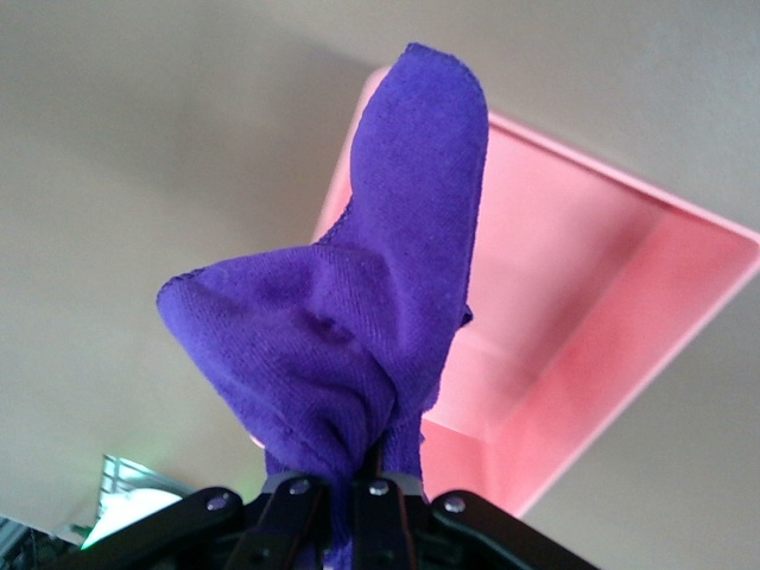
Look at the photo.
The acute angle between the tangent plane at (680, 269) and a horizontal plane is 90 deg.
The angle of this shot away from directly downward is 31 deg.
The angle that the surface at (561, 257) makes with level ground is 0 deg.
